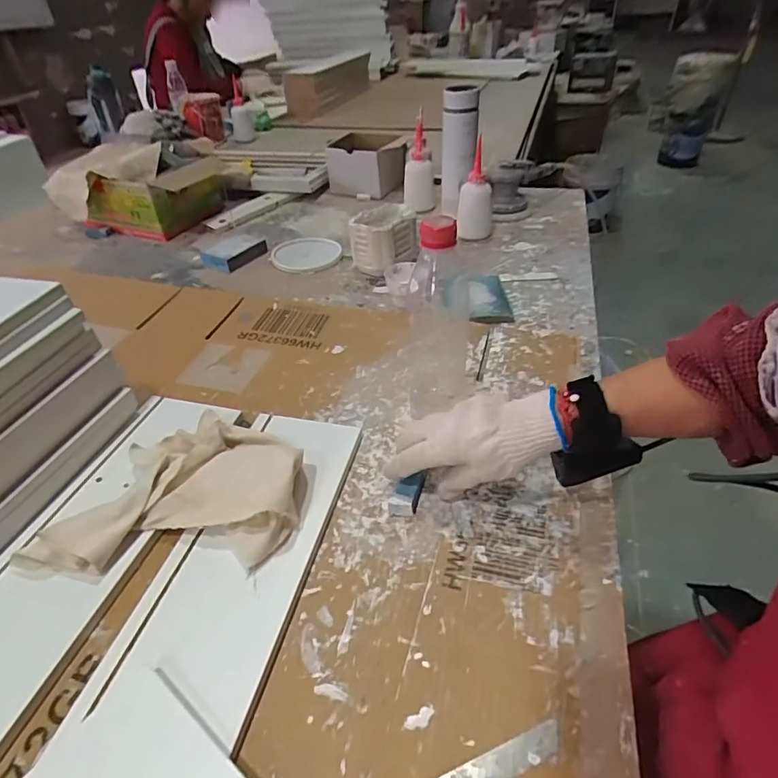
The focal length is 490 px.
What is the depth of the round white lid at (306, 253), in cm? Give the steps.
Edges: (270, 257), (342, 253)
Actual size ≈ 13.4 cm
Size in pixels = √((342 - 270)² + (257 - 253)²) = 72 px
Depth = focal length × actual size / size in pixels = 490 × 13.4 / 72 = 91.2 cm
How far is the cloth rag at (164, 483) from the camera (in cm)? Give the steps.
Edges: (38, 533), (297, 525)
Actual size ≈ 24.1 cm
Size in pixels = √((297 - 38)² + (533 - 525)²) = 259 px
Depth = focal length × actual size / size in pixels = 490 × 24.1 / 259 = 45.6 cm
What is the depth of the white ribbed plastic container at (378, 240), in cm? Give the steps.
Edges: (382, 204), (382, 276)
Actual size ≈ 12.2 cm
Size in pixels = 276 - 204 = 72 px
Depth = focal length × actual size / size in pixels = 490 × 12.2 / 72 = 83.0 cm
